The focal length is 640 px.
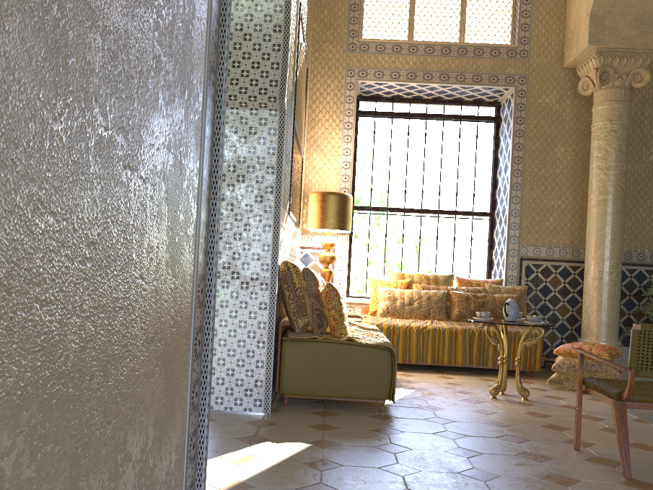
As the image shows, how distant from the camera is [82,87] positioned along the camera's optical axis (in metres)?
1.47

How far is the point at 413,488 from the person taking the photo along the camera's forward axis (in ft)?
14.5

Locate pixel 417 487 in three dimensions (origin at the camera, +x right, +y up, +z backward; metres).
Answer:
(0.64, -1.70, -4.43)

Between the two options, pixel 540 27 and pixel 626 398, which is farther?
pixel 540 27

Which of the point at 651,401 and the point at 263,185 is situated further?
the point at 263,185

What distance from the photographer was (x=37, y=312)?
4.22 ft

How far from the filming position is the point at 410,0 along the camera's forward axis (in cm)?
1195

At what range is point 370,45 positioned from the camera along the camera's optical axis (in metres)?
11.7

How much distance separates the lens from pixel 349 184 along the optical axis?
11559 mm

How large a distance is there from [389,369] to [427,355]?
339 cm

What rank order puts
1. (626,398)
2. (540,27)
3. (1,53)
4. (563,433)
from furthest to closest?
(540,27) → (563,433) → (626,398) → (1,53)

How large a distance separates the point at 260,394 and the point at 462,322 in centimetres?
508

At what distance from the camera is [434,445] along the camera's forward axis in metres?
5.60

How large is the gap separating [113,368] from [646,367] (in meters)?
4.57

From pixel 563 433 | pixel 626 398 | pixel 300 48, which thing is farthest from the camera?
pixel 300 48

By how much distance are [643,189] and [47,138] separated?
39.2 ft

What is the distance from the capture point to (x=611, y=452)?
18.7 ft

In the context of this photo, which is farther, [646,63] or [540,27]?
[540,27]

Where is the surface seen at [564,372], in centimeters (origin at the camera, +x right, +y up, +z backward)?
(339, -181, -913)

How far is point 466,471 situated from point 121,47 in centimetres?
421

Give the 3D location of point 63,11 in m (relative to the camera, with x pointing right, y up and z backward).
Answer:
(-0.56, 0.49, -1.36)

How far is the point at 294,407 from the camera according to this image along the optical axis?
6859 mm

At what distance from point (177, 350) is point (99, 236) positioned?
990 millimetres
